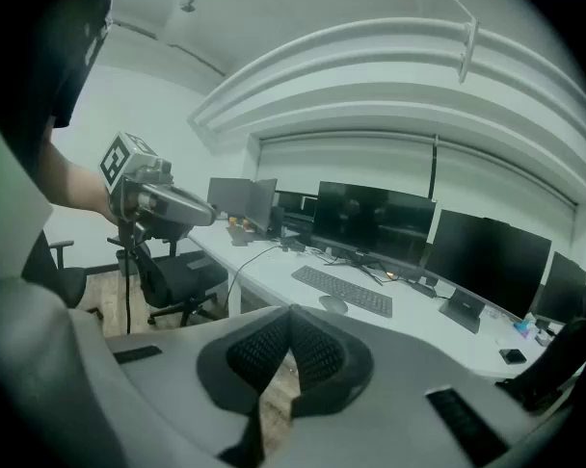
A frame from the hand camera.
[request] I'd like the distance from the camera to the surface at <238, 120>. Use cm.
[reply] 149.1cm
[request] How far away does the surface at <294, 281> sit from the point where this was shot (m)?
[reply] 0.581m
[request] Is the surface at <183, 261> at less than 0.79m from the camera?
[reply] no
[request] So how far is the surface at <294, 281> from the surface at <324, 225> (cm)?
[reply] 40.2cm
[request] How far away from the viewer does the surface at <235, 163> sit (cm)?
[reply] 162.3cm
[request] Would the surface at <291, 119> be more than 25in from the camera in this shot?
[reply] yes
